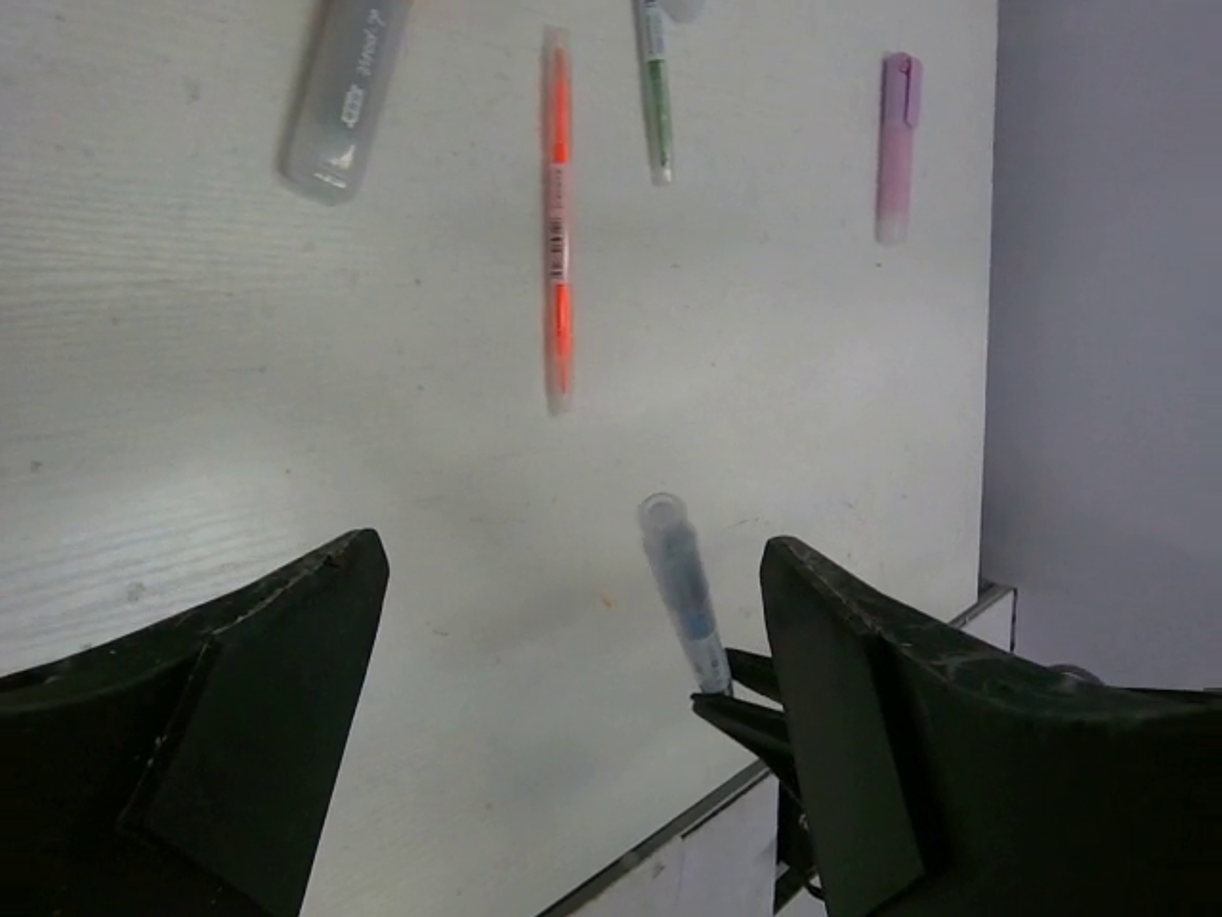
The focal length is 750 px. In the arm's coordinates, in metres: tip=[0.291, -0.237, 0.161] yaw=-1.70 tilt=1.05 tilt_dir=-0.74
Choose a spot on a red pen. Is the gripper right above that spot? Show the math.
Red pen: at (558, 39)
Going straight down, the gripper lands at: (284, 487)
Offset right in the picture: about 0.113 m
Offset up in the picture: about 0.176 m
Picture right, in the arm's axes = (cos(yaw), sin(yaw)) = (cos(-1.70), sin(-1.70)) = (-0.129, -0.992)
Picture up, in the arm's axes = (-sin(yaw), cos(yaw)) = (0.992, -0.129)
Move = offset right * picture right + offset up * picture up = 0.113 * (-0.129, -0.992) + 0.176 * (0.992, -0.129) = (0.160, -0.135) m
Goal = tip + move = (0.291, -0.237) + (0.160, -0.135) = (0.451, -0.372) m
Distance to move = sqrt(0.160^2 + (-0.135)^2) = 0.209 m
Lined up (within 0.02 m)? 0.209 >= 0.02, so no
